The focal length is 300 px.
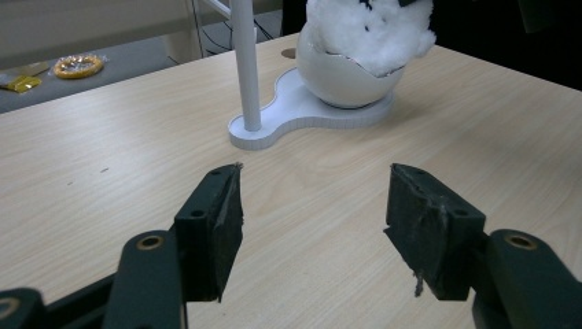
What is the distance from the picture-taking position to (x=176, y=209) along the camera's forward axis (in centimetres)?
27.4

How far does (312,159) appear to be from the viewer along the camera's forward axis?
32.8 centimetres

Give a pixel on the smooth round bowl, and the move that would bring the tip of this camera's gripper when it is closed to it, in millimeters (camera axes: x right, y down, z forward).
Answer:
[343,77], offset (48, -104, 215)

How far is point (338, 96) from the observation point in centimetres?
35.2

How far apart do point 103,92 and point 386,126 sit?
40.6 cm

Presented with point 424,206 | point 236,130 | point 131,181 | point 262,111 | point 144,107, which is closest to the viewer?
point 424,206

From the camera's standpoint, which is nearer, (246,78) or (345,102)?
(246,78)

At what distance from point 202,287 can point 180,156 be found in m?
0.276

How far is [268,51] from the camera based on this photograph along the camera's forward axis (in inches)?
21.95

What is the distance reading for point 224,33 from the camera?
2.132 meters

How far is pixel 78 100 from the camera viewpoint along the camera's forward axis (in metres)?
0.418

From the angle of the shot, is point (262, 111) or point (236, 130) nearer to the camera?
point (236, 130)

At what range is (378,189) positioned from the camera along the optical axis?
296mm

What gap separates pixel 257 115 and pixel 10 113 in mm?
340

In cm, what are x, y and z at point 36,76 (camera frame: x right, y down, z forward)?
(-152.0, -53.0, 176.4)

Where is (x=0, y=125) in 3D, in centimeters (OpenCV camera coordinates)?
(-36.3, -4.9, 37.0)

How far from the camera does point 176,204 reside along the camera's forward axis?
0.278 meters

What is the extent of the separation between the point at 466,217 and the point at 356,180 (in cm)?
23.8
